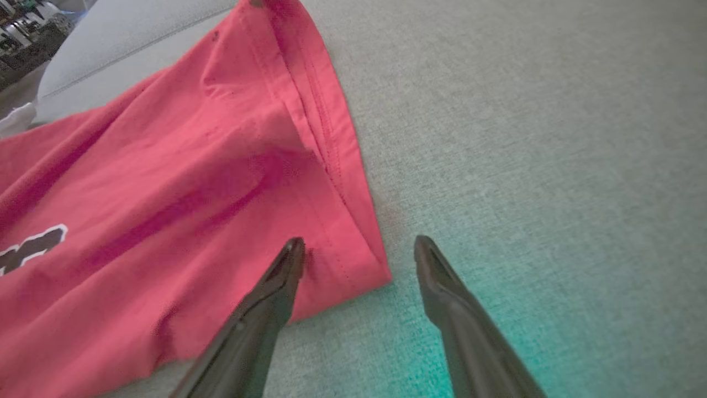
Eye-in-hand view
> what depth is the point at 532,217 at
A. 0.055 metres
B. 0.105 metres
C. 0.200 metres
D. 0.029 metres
B.
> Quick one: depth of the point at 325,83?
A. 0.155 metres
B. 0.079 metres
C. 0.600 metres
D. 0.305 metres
A.
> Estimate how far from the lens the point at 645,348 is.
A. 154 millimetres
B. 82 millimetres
B.
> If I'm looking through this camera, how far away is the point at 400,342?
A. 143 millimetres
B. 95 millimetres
B.
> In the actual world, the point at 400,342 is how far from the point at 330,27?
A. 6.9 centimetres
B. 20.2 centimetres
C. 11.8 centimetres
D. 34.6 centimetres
B.
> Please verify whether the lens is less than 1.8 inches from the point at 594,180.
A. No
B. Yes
A.
